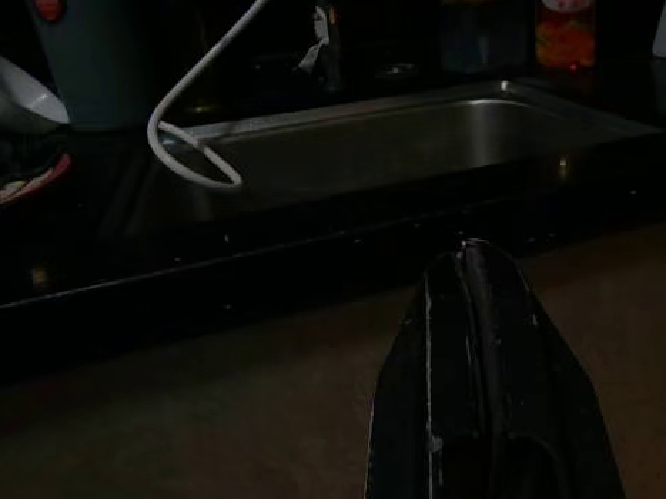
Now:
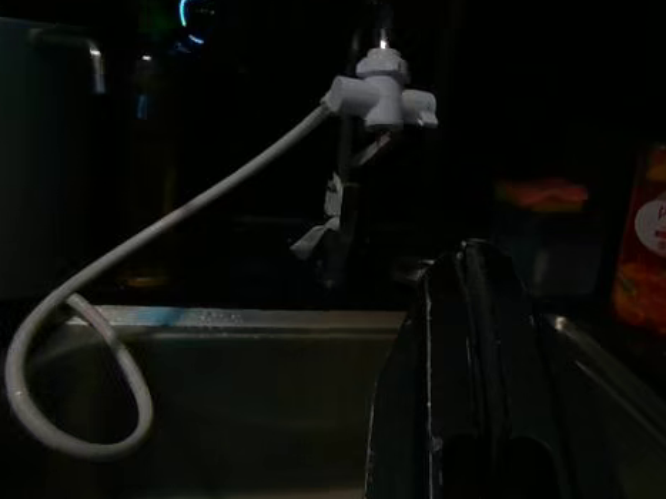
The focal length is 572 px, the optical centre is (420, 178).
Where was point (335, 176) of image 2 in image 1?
[317, 7]
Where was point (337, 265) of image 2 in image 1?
[334, 74]
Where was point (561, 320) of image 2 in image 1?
[504, 83]
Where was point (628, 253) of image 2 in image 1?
[539, 16]
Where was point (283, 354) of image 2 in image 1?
[313, 138]
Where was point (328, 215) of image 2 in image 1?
[319, 38]
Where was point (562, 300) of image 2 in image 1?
[505, 68]
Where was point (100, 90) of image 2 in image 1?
out of view
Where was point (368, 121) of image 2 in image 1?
out of view
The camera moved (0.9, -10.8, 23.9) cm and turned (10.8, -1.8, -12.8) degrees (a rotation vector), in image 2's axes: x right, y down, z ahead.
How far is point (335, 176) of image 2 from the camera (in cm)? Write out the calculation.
Same point in image 1: (317, 7)
Lens distortion: small
With the camera's turn undone = (317, 7) rotated by (-10.8, 1.8, 12.8) degrees = (366, 104)
Parallax in y = 104 − 176 = -72 px
Pixels from centre = 104 − 178 = -74 px
Depth = (focal length × move down − pixels from centre × move ahead) / parallax = (572 × (-10.8) − (-74) × 23.9) / (-72) = (-6177.6 − (-1768.6)) / (-72) = -4409 / (-72) = 61.2 cm
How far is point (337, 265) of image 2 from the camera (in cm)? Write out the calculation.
Same point in image 1: (334, 74)
Lens distortion: small
With the camera's turn undone = (334, 74) rotated by (-10.8, 1.8, 12.8) degrees = (366, 168)
Parallax in y = 168 − 265 = -97 px
Pixels from centre = 168 − 178 = -10 px
Depth = (focal length × move down − pixels from centre × move ahead) / parallax = (572 × (-10.8) − (-10) × 23.9) / (-97) = (-6177.6 − (-239)) / (-97) = -5938.6 / (-97) = 61.2 cm
